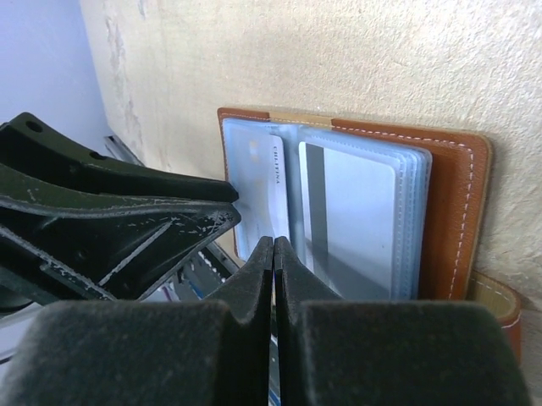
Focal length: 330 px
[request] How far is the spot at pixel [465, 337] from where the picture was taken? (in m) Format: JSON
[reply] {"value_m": 0.032}
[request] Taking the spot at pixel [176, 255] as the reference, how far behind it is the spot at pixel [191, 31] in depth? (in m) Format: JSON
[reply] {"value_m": 0.030}
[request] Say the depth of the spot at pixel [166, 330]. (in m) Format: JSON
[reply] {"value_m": 0.033}
